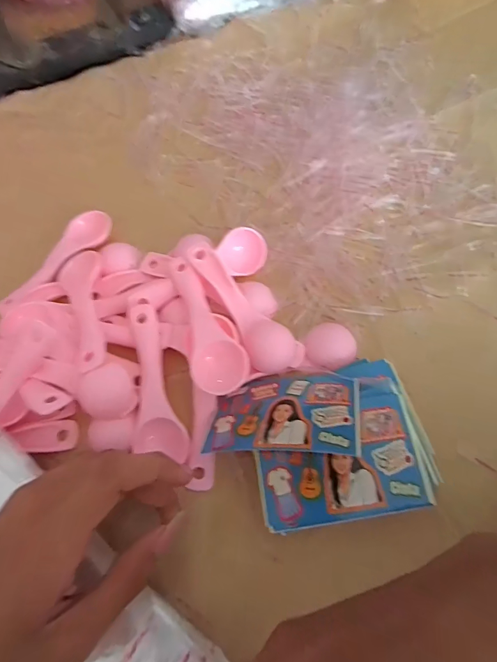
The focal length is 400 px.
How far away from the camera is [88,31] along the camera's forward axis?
43.8 centimetres

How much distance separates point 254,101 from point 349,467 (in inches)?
13.55

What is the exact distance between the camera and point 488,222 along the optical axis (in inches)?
12.26

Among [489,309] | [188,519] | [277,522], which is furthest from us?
[489,309]

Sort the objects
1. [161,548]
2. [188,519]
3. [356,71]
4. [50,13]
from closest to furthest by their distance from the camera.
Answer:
[161,548] → [188,519] → [356,71] → [50,13]

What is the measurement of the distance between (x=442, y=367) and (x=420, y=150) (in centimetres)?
19.6

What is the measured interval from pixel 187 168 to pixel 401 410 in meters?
0.27

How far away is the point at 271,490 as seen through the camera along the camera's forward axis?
0.756 ft

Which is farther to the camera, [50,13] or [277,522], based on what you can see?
[50,13]

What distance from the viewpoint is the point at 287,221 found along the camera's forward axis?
1.052 feet

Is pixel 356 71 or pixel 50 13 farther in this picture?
pixel 50 13

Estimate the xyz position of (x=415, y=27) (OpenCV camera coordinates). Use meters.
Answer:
(0.187, -0.341, 0.428)

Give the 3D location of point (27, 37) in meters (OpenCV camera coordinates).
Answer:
(-0.271, -0.361, 0.464)

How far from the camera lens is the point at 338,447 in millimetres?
215

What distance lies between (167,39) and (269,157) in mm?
243

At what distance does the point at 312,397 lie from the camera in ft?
0.81

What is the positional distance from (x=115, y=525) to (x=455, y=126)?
41.7cm

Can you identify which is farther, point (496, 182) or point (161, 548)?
point (496, 182)

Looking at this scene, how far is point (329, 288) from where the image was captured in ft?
0.98

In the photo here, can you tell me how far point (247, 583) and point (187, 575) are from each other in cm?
3.5

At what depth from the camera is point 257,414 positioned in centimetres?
24.7

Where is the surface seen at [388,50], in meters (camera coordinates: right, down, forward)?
(0.149, -0.299, 0.407)

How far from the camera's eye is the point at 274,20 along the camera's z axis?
1.454ft
